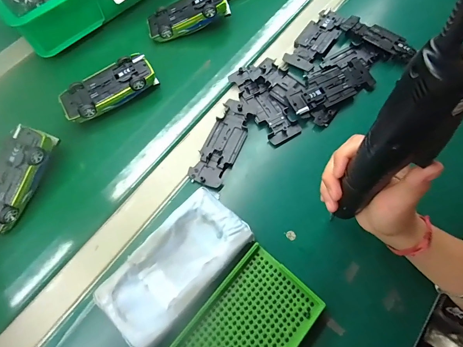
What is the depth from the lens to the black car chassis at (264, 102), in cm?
43.0
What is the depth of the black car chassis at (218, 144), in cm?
41.0
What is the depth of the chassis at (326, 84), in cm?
42.8
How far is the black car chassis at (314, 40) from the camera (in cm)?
46.8
